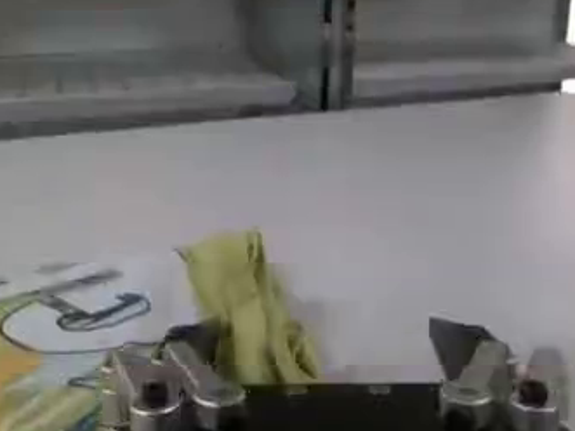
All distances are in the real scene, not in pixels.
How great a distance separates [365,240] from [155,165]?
0.641ft

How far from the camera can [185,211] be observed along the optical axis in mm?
387

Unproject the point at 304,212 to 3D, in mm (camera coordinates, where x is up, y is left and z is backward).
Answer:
(2, -12, -392)

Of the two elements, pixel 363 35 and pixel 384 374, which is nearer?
pixel 384 374

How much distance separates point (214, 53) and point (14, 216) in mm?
1032

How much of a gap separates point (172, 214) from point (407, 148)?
9.36 inches

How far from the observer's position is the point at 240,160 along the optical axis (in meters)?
0.481

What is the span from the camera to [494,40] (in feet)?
5.335

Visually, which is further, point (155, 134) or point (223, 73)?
point (223, 73)

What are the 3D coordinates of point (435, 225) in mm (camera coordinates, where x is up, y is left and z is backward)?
(-6, -98, -381)

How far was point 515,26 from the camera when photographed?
1.693 m

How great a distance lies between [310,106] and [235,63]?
292 mm

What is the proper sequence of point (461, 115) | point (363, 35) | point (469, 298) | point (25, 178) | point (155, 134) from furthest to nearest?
point (363, 35) → point (461, 115) → point (155, 134) → point (25, 178) → point (469, 298)

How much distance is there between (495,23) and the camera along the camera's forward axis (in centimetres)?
166.4

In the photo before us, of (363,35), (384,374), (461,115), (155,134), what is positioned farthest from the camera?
(363,35)

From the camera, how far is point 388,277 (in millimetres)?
320

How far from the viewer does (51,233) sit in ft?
1.163

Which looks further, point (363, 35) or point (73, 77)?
point (363, 35)

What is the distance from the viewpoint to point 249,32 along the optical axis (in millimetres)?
1311

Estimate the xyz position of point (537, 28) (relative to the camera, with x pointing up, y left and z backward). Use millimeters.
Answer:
(573, -768, -1725)

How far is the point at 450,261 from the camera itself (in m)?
0.335

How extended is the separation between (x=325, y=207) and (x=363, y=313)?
125 mm

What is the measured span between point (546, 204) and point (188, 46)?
1.101 metres
